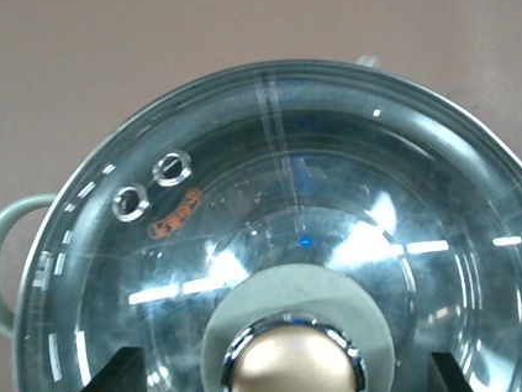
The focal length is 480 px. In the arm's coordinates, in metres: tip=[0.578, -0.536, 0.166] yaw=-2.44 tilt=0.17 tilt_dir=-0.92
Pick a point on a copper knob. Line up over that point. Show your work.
Copper knob: pixel (295, 378)
Spot straight below the gripper: (287, 376)
Error right in the picture ≈ 0.004 m
Error up in the picture ≈ 0.007 m
Picture right, in the arm's axes = (cos(yaw), sin(yaw)) = (cos(-2.44), sin(-2.44)) = (-0.764, -0.645)
Picture up, in the arm's axes = (-sin(yaw), cos(yaw)) = (0.645, -0.764)
Move = error right · picture right + error up · picture up = 0.004 · (-0.764, -0.645) + 0.007 · (0.645, -0.764) = (0.001, -0.008) m
Goal = tip + move = (0.578, -0.536) + (0.001, -0.008) = (0.579, -0.544) m
Length of the move = √(0.001² + (-0.008)²) = 0.008 m
Lined up to begin with (within 0.02 m)? 0.008 < 0.02, so yes
